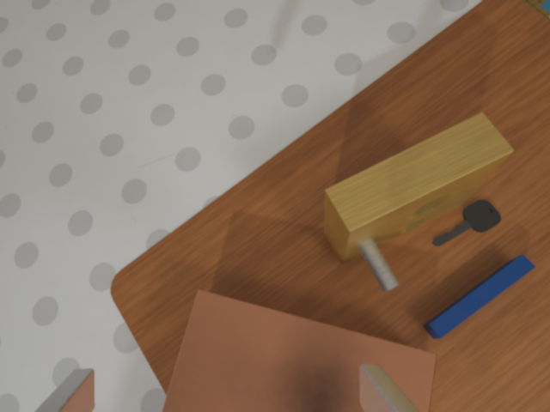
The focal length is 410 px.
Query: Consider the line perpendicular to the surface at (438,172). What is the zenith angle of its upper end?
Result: 0°.
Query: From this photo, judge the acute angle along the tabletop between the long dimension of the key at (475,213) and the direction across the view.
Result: 30°.
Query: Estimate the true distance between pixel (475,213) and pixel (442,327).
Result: 9.2 cm.
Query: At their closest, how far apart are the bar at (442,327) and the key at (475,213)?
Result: 2.5 cm.
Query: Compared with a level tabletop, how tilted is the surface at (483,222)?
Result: 0°.
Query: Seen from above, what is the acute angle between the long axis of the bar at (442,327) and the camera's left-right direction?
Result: 36°.
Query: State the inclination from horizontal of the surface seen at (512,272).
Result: 0°.
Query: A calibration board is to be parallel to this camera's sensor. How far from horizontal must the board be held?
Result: 20°.
